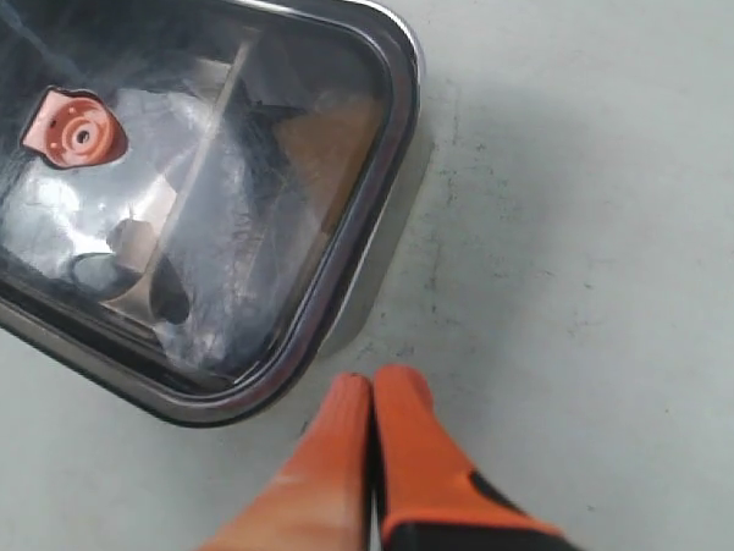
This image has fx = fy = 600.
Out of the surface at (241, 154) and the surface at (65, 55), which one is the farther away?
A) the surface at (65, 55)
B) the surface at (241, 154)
A
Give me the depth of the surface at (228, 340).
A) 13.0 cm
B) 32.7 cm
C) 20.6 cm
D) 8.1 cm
C
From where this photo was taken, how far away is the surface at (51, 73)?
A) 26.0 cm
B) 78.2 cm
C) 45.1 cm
A
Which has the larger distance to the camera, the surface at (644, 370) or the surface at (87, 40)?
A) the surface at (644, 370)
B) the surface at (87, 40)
B
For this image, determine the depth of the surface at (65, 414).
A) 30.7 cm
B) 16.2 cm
A
